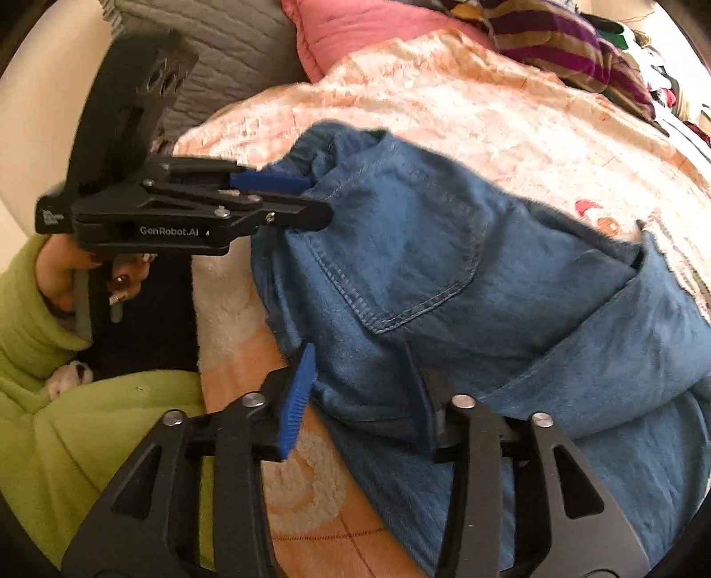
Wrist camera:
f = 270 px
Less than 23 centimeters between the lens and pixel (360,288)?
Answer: yes
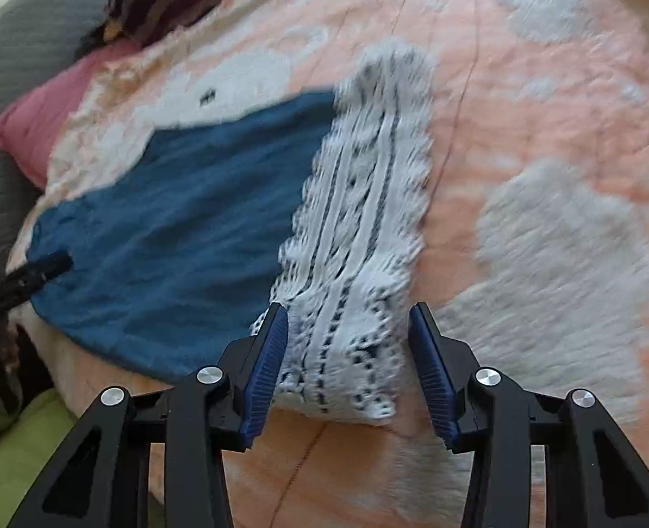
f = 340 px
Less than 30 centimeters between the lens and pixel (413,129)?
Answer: yes
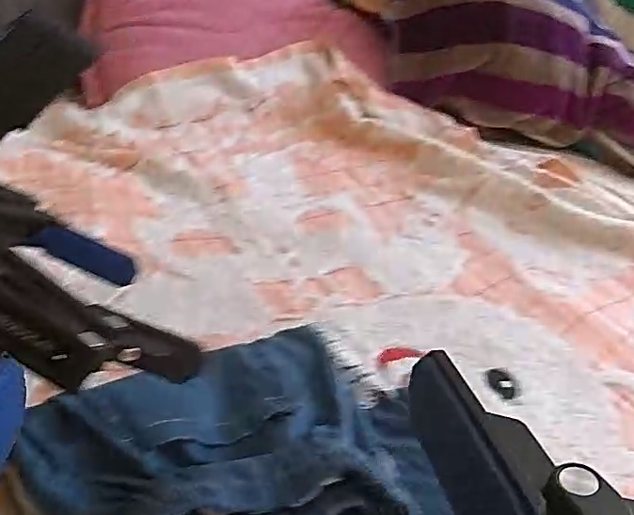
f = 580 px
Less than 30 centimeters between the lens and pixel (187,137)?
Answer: no
